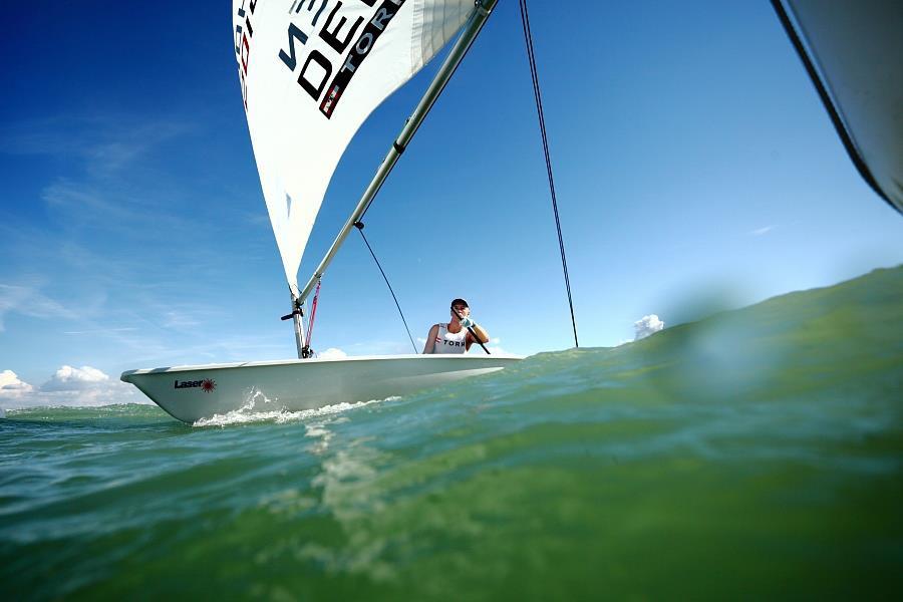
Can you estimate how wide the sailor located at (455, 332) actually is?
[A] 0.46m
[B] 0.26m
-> A
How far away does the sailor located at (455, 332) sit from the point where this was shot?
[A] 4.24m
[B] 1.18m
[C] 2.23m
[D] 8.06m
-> A
